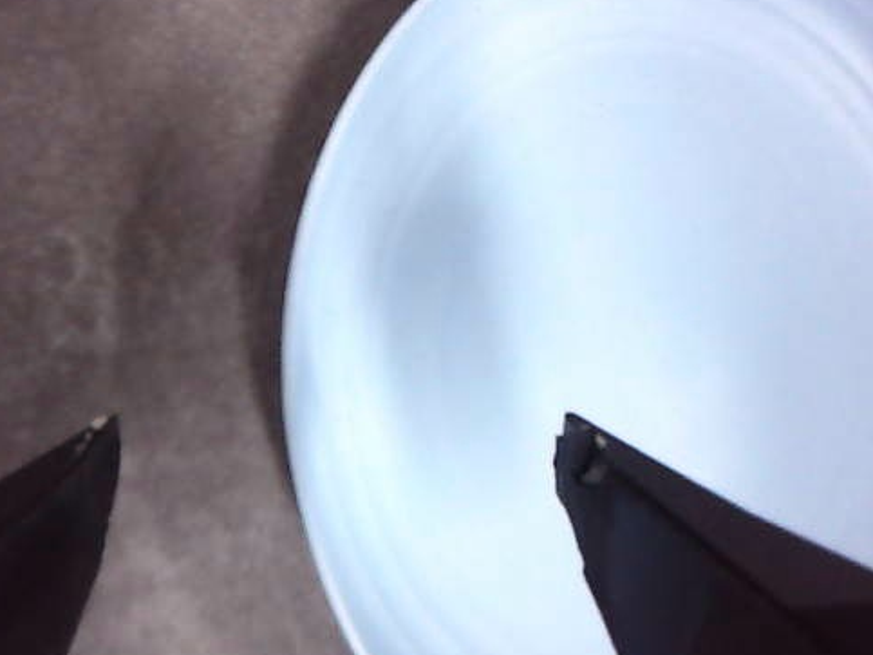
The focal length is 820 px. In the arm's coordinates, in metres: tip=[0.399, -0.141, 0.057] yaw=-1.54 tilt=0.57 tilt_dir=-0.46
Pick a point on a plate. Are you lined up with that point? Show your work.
Plate: pixel (608, 185)
Spot straight below the gripper: (299, 461)
Offset right in the picture: about 0.074 m
Offset up in the picture: about 0.059 m
Picture right, in the arm's axes = (cos(yaw), sin(yaw)) = (cos(-1.54), sin(-1.54)) = (0.031, -1.000)
Picture up, in the arm's axes = (-sin(yaw), cos(yaw)) = (1.000, 0.031)
Move = offset right * picture right + offset up * picture up = 0.074 * (0.031, -1.000) + 0.059 * (1.000, 0.031) = (0.061, -0.072) m
New position = tip + move = (0.399, -0.141) + (0.061, -0.072) = (0.460, -0.213) m
Length of the move = sqrt(0.061^2 + (-0.072)^2) = 0.094 m
Lined up (within 0.02 m)? 0.094 >= 0.02, so no
